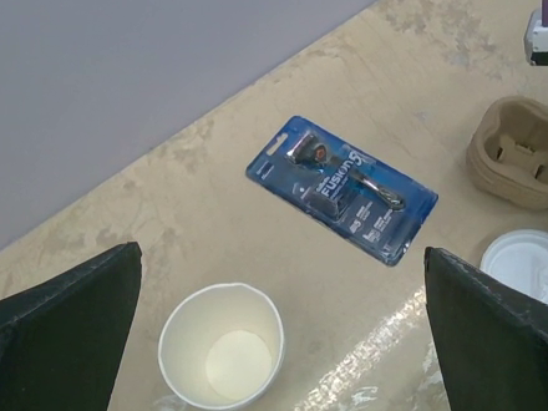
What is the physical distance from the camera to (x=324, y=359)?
1.522 ft

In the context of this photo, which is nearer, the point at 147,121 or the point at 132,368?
the point at 132,368

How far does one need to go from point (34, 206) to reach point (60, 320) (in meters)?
0.471

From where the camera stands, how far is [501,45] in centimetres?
62.5

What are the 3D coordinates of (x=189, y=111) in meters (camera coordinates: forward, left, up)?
(0.581, 0.099, 0.112)

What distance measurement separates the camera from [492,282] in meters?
0.110

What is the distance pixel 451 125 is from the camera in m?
0.572

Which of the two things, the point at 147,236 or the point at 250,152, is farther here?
the point at 250,152

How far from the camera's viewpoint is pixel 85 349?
0.376 ft

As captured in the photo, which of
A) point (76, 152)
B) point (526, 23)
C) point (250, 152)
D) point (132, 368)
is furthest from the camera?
point (526, 23)

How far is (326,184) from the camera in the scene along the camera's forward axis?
0.515m

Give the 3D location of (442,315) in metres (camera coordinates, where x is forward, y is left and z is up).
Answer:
(0.127, -0.045, -0.029)

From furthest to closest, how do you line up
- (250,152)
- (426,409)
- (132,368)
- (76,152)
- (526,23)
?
(526,23)
(250,152)
(76,152)
(132,368)
(426,409)

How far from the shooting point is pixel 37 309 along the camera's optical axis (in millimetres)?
97

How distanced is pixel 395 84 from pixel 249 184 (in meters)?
0.231

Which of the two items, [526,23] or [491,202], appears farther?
[526,23]

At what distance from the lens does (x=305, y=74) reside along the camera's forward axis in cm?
62.0

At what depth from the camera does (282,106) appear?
0.599 metres

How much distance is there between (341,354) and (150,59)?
34.5 centimetres

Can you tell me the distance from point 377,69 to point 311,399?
0.405m

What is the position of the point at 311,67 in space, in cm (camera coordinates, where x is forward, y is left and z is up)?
(62.5, -5.0, 18.0)

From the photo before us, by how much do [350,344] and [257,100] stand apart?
31.3cm

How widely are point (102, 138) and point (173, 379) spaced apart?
279 mm
